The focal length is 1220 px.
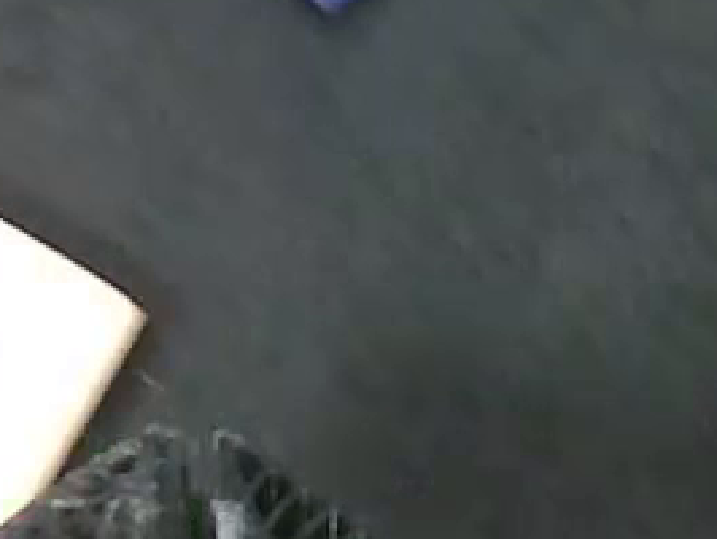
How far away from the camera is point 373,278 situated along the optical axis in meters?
0.160

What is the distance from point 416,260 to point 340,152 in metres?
0.017

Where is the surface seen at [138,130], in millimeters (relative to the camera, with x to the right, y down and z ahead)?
(-28, -18, 156)

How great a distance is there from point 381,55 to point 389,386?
0.043 m

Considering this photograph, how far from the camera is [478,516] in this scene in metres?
0.163

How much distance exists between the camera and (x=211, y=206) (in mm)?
157

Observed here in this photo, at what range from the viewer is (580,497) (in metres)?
0.165

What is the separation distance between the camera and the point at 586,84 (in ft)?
0.537

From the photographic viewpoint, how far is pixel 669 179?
166 mm

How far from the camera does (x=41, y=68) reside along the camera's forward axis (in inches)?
6.06

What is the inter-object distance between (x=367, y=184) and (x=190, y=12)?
1.25 inches

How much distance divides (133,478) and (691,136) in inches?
3.51

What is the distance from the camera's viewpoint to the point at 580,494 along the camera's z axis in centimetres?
16.5

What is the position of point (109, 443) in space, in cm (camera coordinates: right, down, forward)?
(-3.2, 2.2, 15.6)

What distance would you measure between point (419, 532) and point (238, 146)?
5.6cm

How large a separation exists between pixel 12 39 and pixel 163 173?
2.5 centimetres

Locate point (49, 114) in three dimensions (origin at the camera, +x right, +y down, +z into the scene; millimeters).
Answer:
(-39, -20, 154)

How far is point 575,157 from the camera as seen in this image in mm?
164
